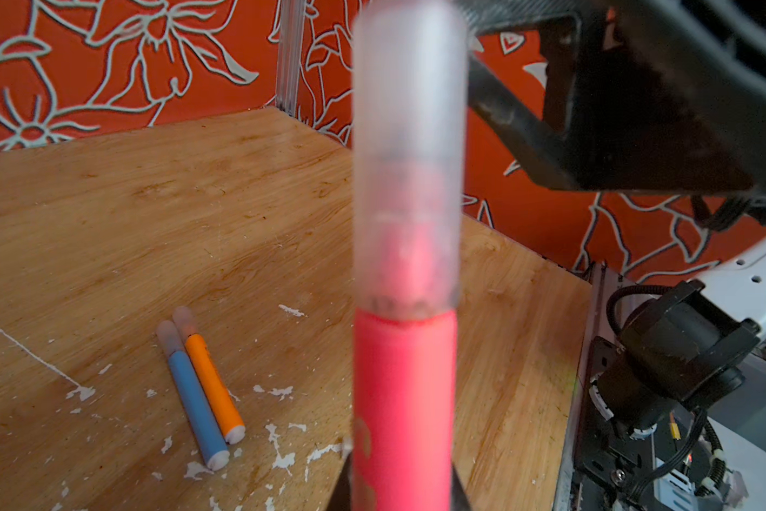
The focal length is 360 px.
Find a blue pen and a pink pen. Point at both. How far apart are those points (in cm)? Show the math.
Blue pen: at (193, 398), depth ≈ 28.1 cm
Pink pen: at (401, 426), depth ≈ 4.8 cm
Offset across the image ≈ 17.3 cm
Depth offset = 28.1 - 4.8 = 23.3 cm
Distance = sqrt(offset across the image^2 + depth offset^2) = sqrt(17.3^2 + 23.3^2) = 29.0 cm
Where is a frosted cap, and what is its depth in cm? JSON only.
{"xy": [407, 145], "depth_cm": 4.3}
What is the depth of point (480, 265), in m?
0.54
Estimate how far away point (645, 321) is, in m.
0.33
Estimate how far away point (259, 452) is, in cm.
27.8
